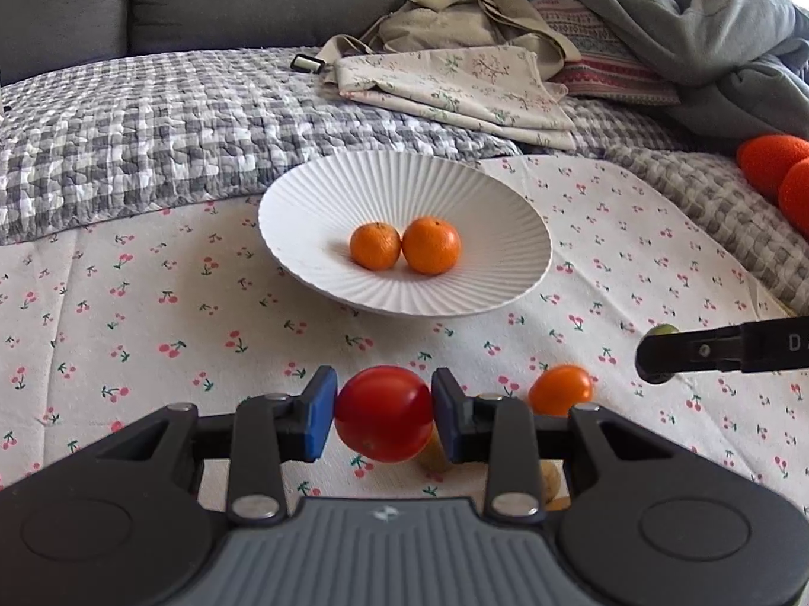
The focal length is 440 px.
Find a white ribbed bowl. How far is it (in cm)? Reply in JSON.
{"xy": [302, 183], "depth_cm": 34.8}
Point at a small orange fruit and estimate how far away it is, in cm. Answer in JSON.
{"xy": [561, 389], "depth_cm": 22.5}
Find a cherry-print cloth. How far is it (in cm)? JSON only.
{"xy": [95, 326], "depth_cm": 24.9}
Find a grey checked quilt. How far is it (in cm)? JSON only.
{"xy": [154, 130], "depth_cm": 36.3}
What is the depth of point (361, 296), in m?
0.26
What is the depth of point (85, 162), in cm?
32.6
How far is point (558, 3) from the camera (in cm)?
62.7
